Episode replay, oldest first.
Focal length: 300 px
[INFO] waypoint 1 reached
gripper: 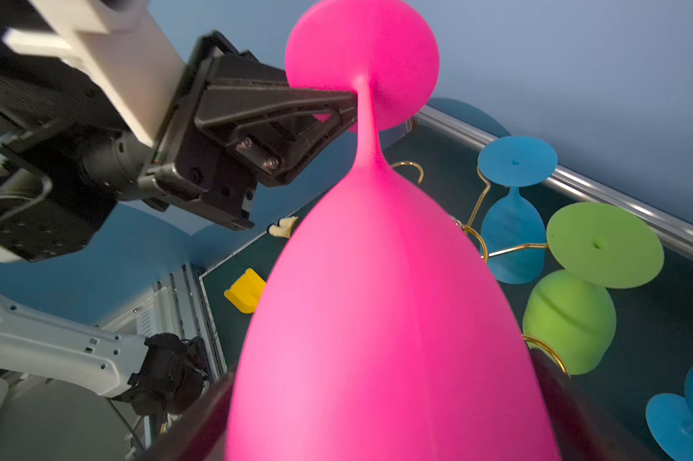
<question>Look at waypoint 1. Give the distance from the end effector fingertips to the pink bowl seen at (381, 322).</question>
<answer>approximately 41 mm</answer>
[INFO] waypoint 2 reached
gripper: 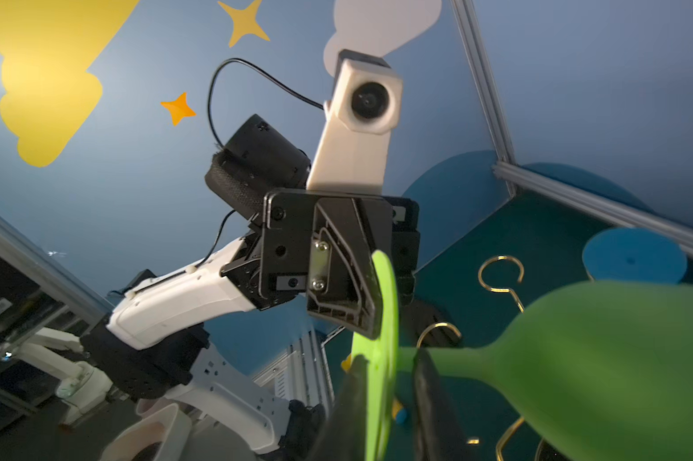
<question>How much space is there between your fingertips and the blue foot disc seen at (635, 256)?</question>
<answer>approximately 306 mm</answer>
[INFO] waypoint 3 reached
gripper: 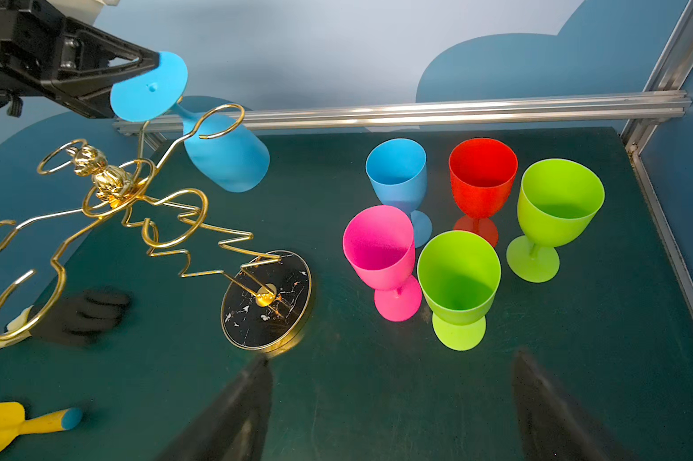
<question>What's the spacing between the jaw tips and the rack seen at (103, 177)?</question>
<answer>approximately 313 mm</answer>
